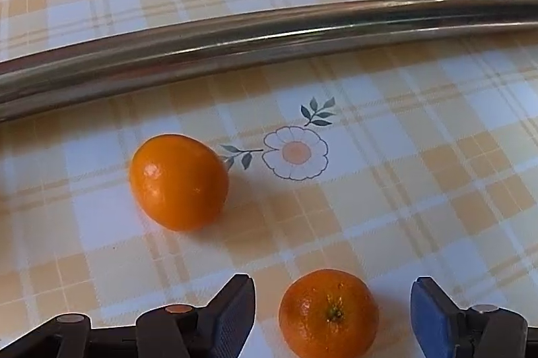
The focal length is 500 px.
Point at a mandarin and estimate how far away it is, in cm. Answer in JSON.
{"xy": [179, 180], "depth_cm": 17.5}
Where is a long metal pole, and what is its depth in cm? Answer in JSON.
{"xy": [274, 37], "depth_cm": 23.5}
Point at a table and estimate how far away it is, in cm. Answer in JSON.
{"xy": [472, 146], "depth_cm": 25.5}
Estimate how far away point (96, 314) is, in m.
0.17
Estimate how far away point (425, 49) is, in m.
0.29
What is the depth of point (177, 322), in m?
0.10
